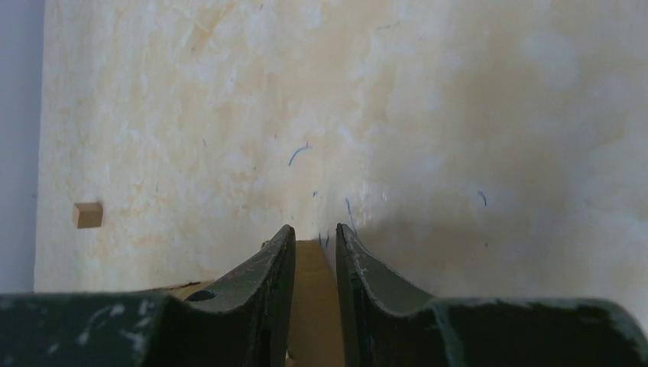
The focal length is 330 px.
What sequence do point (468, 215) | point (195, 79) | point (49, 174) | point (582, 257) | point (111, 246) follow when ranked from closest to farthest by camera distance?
1. point (582, 257)
2. point (468, 215)
3. point (195, 79)
4. point (111, 246)
5. point (49, 174)

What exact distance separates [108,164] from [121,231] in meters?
0.087

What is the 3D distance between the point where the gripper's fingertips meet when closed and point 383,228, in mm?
37

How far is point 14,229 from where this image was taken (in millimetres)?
648

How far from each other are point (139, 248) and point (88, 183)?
0.178 m

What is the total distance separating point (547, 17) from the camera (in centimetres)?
12.1

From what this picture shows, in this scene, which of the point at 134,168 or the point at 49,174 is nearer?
the point at 134,168

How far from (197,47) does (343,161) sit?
181mm

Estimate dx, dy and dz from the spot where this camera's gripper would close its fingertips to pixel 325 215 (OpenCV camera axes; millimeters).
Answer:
(4, -4, 38)

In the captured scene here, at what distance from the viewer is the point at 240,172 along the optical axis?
236 mm

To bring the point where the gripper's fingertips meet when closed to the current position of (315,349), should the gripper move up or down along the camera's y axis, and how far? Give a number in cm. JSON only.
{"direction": "down", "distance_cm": 5.6}

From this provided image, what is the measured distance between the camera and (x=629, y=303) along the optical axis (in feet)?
0.351

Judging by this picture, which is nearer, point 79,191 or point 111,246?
point 111,246

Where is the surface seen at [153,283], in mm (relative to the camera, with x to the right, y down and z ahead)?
(-168, 96, 323)

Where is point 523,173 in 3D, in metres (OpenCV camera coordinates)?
(0.077, -0.005, 0.126)

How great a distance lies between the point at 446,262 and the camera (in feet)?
0.473

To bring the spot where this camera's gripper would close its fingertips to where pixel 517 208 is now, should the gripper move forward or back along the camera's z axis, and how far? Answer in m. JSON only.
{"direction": "back", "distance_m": 0.022}

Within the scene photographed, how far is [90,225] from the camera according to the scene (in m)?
0.406

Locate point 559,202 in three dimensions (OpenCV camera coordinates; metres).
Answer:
(0.085, 0.006, 0.119)

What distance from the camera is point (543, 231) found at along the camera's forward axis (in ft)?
0.399

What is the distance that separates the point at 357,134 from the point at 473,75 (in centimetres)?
6.1

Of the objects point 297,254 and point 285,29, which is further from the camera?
point 285,29

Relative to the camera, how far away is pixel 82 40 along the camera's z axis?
1.520 feet

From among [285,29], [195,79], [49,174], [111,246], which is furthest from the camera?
[49,174]

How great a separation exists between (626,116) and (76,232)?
0.603 meters

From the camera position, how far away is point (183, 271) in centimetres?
28.7

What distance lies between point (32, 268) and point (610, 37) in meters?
0.932
